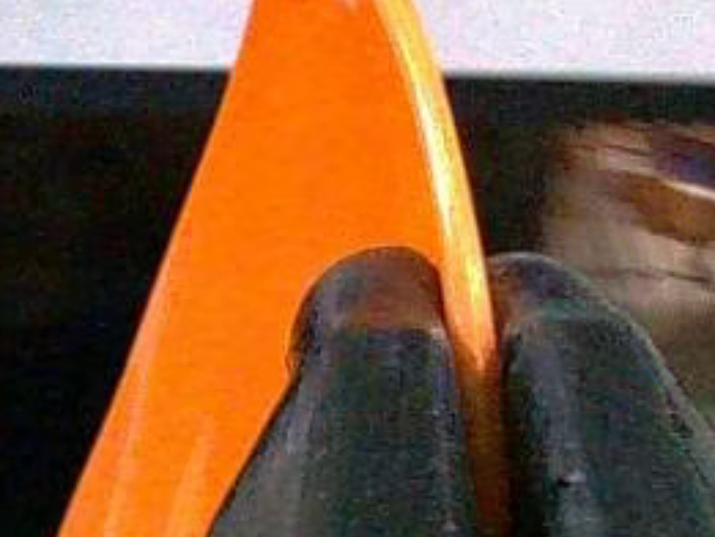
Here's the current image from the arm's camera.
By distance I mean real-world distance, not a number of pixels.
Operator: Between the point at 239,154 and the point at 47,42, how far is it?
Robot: Approx. 20.7 centimeters.
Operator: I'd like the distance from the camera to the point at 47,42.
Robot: Approx. 36.4 centimeters.
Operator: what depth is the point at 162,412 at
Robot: Approx. 21.1 centimeters.
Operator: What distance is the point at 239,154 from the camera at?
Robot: Approx. 18.3 centimeters.
